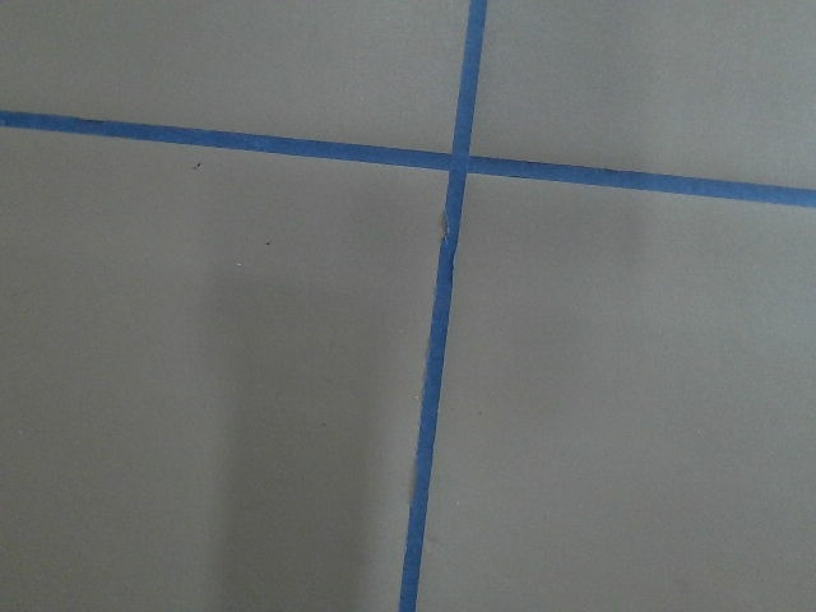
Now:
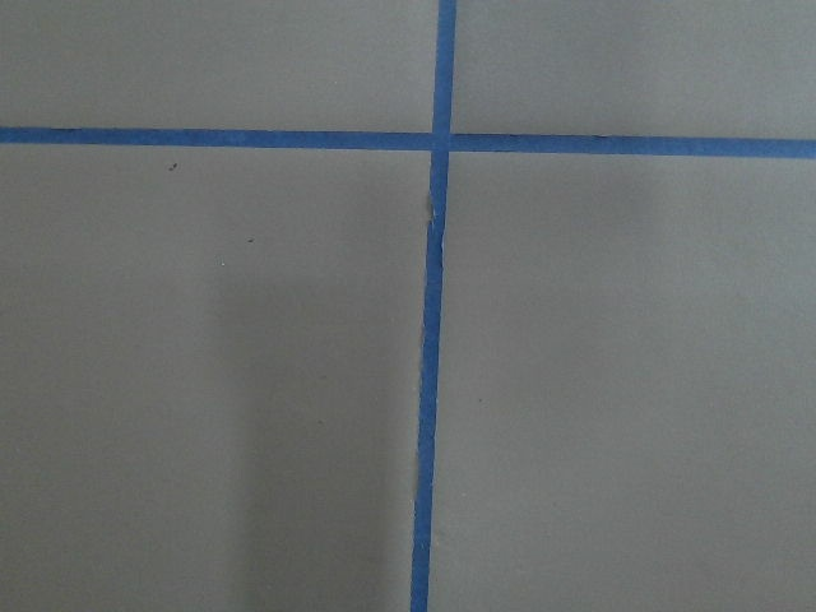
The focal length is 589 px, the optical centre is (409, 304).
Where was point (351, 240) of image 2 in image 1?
[366, 250]
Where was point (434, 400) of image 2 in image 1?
[435, 411]
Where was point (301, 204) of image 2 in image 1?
[320, 212]
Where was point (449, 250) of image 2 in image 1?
[460, 267]
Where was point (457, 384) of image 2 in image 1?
[458, 396]
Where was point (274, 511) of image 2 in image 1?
[271, 509]
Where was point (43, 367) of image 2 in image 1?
[51, 353]
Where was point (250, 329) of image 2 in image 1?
[261, 329]
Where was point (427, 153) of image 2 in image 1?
[445, 173]
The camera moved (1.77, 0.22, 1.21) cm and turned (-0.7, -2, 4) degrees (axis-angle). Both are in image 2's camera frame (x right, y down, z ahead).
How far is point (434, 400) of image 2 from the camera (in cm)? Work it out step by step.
Match in image 1: (435, 411)
Lens distortion: small
Without the rotation = (435, 411) rotated by (0.7, 2, -4) degrees = (463, 401)
Shift in x = 463 − 434 = 29 px
Pixels from centre = 463 − 409 = 54 px
Depth = (focal length × move right − pixels from centre × move ahead) ÷ shift = (589 × 1.77 − 54 × 1.21) ÷ 29 = (1042.53 − 65.34) ÷ 29 = 977.19 ÷ 29 = 33.7 cm
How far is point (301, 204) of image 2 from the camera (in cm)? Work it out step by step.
Match in image 1: (320, 212)
Lens distortion: small
Without the rotation = (320, 212) rotated by (0.7, 2, -4) degrees = (334, 211)
Shift in x = 334 − 301 = 33 px
Pixels from centre = 334 − 409 = -75 px
Depth = (focal length × move right − pixels from centre × move ahead) ÷ shift = (589 × 1.77 − (-75) × 1.21) ÷ 33 = (1042.53 − (-90.75)) ÷ 33 = 1133.28 ÷ 33 = 34.3 cm
